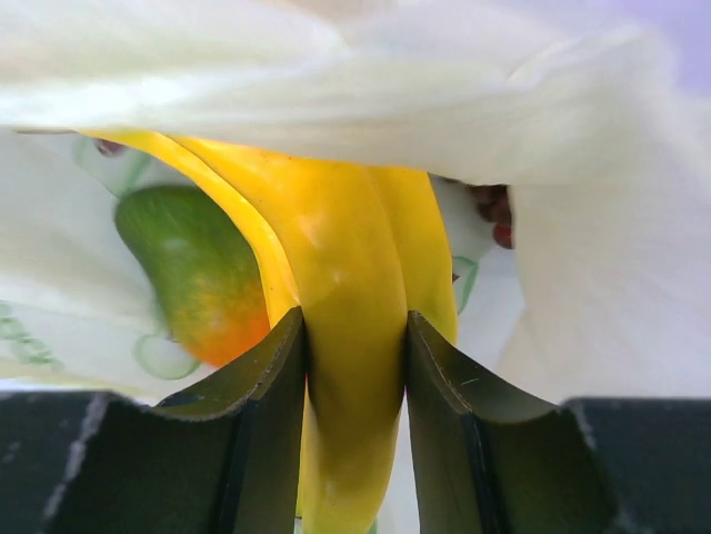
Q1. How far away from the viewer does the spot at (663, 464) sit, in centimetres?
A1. 3.1 centimetres.

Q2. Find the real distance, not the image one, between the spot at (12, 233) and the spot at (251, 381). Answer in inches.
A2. 8.9 inches.

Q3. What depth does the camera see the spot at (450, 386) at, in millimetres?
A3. 84 millimetres.

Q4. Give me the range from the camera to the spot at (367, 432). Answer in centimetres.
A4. 13.5 centimetres.

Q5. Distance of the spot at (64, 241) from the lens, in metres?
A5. 0.238 metres.

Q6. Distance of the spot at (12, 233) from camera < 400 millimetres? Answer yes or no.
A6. Yes.

